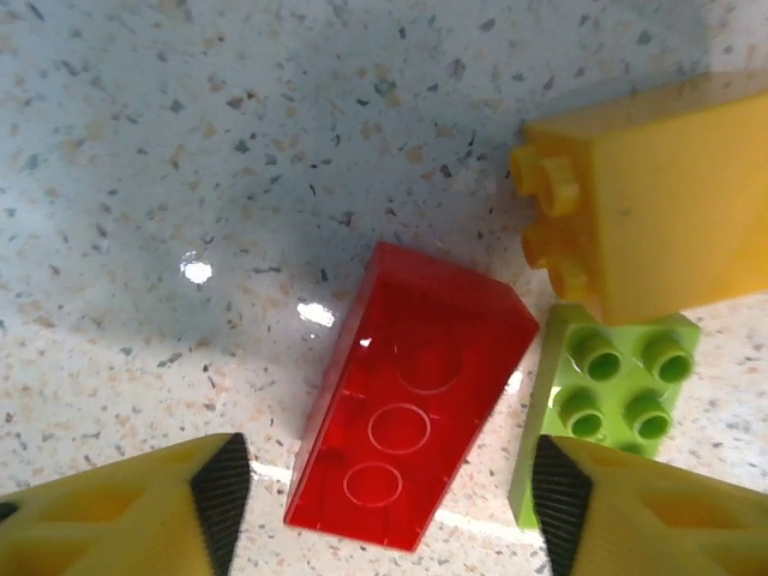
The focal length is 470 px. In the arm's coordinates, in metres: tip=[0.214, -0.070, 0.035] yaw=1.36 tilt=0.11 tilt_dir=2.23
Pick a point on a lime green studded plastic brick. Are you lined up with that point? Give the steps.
Lime green studded plastic brick: at (606, 387)
Where the gripper would land: (389, 446)
Gap right in the image ≈ 0.051 m
Gap up in the image ≈ 0.005 m
Image right, in the arm's axes = (cos(yaw), sin(yaw)) = (cos(1.36), sin(1.36)) = (0.209, 0.978)
Image up, in the arm's axes = (-sin(yaw), cos(yaw)) = (-0.978, 0.209)
Move = gap right × image right + gap up × image up = 0.051 × (0.209, 0.978) + 0.005 × (-0.978, 0.209) = (0.006, 0.051) m
Goal = tip + move = (0.214, -0.070) + (0.006, 0.051) = (0.220, -0.019) m
Distance to move = √(0.006² + 0.051²) = 0.051 m
Lined up (within 0.02 m)? 0.051 ≥ 0.02, so no
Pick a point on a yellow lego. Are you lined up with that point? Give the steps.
Yellow lego: at (646, 180)
Where the gripper would land: (389, 446)
Gap right in the image ≈ 0.037 m
Gap up in the image ≈ 0.056 m
Image right, in the arm's axes = (cos(yaw), sin(yaw)) = (cos(1.36), sin(1.36)) = (0.209, 0.978)
Image up, in the arm's axes = (-sin(yaw), cos(yaw)) = (-0.978, 0.209)
Move = gap right × image right + gap up × image up = 0.037 × (0.209, 0.978) + 0.056 × (-0.978, 0.209) = (-0.047, 0.048) m
Goal = tip + move = (0.214, -0.070) + (-0.047, 0.048) = (0.167, -0.022) m
Distance to move = √((-0.047)² + 0.048²) = 0.067 m
Lined up (within 0.02 m)? 0.067 ≥ 0.02, so no
